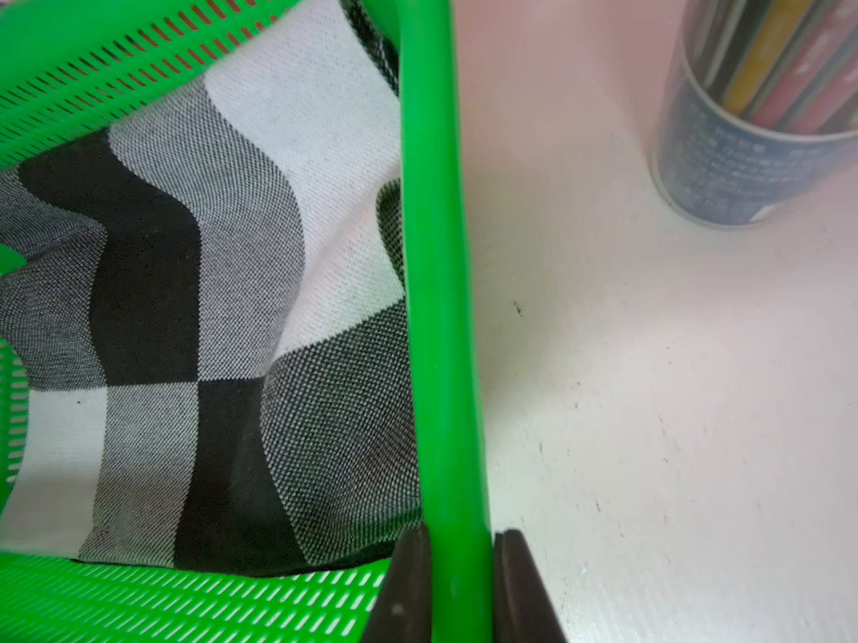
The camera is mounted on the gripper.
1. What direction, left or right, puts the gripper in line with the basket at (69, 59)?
left
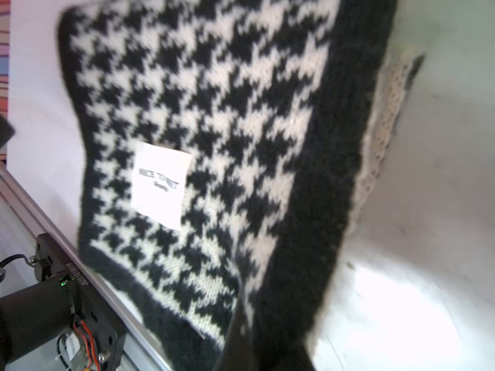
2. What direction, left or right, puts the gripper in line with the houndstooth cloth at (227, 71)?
left
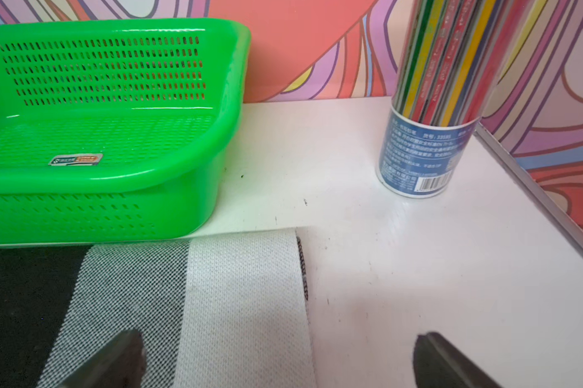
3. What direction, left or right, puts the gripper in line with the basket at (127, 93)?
left
